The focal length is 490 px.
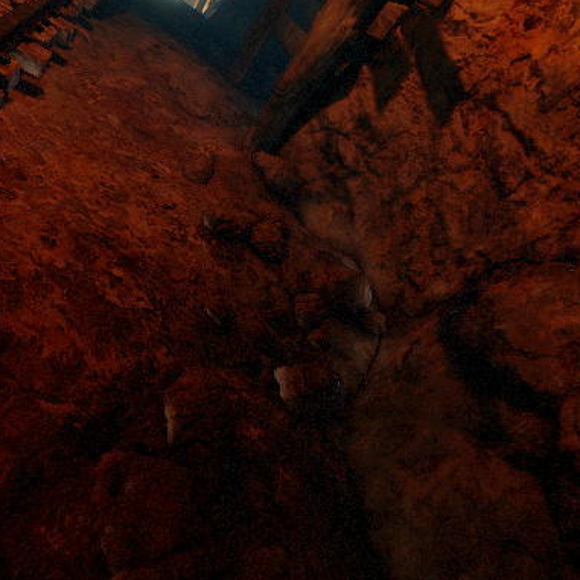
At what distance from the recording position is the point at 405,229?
3203 mm

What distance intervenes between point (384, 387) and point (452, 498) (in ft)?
2.04

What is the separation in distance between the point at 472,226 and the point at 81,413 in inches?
89.6

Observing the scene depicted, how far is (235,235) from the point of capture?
105 inches

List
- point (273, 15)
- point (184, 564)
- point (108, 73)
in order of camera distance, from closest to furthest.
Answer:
point (184, 564) → point (108, 73) → point (273, 15)

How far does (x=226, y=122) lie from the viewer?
15.7 feet

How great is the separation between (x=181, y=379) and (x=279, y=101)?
271 cm

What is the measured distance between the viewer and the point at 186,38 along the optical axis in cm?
678

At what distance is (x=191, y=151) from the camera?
339 centimetres

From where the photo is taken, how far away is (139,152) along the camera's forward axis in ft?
9.92

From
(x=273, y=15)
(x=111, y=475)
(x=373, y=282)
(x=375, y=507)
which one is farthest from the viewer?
(x=273, y=15)

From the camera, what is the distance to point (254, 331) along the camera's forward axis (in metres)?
2.38

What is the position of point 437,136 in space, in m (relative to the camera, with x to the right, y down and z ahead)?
(0.92, -0.99, 3.24)

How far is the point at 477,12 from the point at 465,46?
19cm

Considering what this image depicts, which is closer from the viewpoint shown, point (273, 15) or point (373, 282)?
point (373, 282)

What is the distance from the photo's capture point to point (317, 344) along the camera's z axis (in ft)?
8.36

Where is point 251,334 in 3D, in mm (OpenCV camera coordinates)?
(-195, 211, 2340)

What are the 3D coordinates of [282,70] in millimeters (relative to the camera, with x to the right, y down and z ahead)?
(-156, -3408, 7563)

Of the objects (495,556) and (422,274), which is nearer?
(495,556)

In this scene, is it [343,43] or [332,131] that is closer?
[343,43]

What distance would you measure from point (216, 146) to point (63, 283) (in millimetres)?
2331

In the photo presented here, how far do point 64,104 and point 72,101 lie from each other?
12 centimetres

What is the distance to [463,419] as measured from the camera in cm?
201
